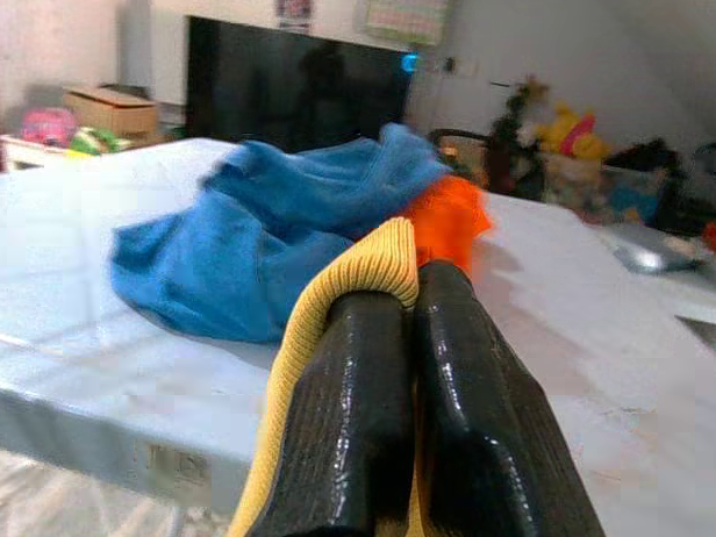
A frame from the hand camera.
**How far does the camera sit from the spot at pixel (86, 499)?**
About 100.6 cm from the camera.

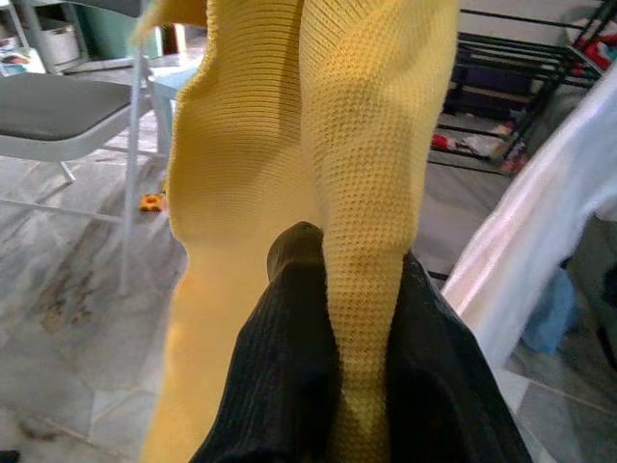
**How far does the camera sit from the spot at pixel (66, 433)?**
About 75.9 cm from the camera.

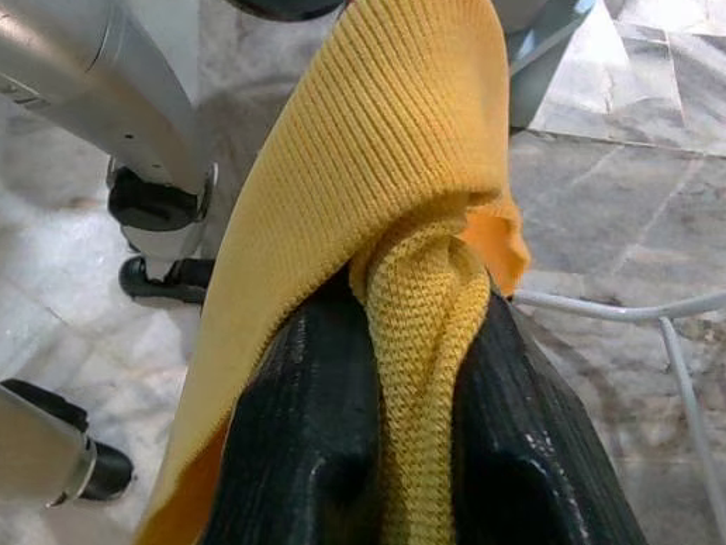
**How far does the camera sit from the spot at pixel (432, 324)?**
About 6.5 cm from the camera.

